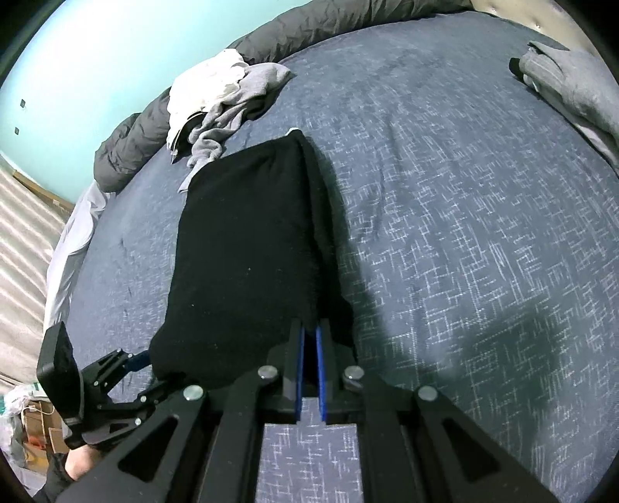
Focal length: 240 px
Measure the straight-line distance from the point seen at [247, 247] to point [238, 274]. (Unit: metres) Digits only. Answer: 0.027
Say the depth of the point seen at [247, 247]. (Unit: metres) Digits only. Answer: 0.210
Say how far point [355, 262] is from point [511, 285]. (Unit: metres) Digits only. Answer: 0.129
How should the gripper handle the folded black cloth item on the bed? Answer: It should grasp several layers of the cloth together and lift slowly so that the item stays folded.
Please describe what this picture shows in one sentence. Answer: A black gripper is positioned over a bed with a blue-grey patterned sheet, on which a folded black cloth item lies near other piles of fabric.
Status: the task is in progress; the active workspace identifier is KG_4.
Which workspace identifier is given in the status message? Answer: The active workspace identifier is KG_4.
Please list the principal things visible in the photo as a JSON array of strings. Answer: ["black gripper", "folded black cloth item", "blue-grey patterned bed sheet", "pile of white and grey fabric", "grey fabric at the right", "dark grey bedding", "light blue-green wall", "pale curtain"]
